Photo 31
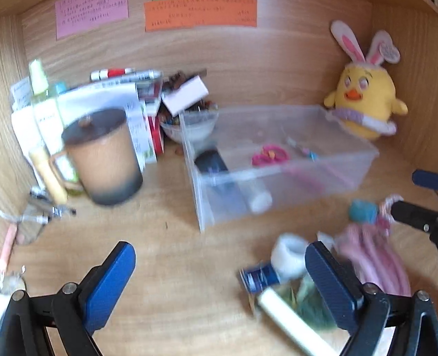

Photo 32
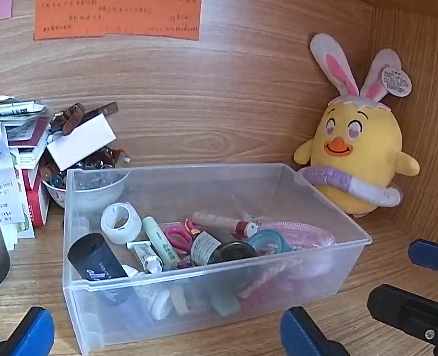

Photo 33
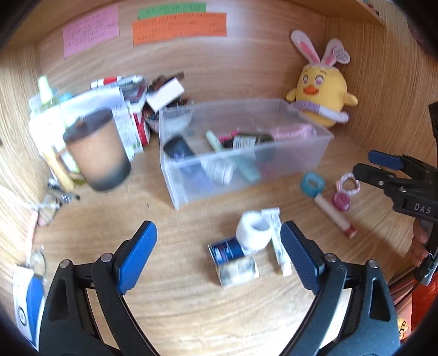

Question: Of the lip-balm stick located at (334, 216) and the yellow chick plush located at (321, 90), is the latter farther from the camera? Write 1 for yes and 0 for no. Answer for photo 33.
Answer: 1

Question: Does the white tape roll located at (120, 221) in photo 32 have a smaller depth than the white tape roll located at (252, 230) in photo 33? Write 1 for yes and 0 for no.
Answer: 0

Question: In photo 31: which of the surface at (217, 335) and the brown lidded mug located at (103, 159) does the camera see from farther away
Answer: the brown lidded mug located at (103, 159)

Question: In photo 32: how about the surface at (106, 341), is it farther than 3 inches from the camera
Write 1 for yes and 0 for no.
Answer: 1

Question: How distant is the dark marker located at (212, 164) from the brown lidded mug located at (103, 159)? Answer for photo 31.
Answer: about 5.1 inches

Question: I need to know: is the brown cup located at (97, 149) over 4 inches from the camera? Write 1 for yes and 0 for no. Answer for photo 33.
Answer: 1

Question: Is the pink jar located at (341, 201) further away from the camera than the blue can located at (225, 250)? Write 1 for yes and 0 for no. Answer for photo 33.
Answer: 1

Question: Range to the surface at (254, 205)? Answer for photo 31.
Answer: about 9.5 inches

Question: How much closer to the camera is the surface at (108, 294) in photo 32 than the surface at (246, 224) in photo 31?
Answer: 3.5 inches

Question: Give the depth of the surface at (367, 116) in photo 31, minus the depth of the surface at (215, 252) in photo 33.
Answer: 6.2 inches

